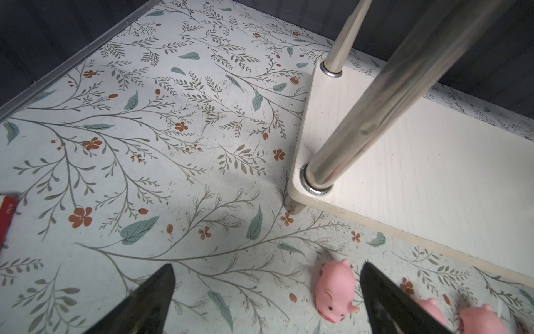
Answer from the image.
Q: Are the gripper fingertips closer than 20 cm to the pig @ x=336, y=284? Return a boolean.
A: True
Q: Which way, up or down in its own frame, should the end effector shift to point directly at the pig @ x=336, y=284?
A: Down
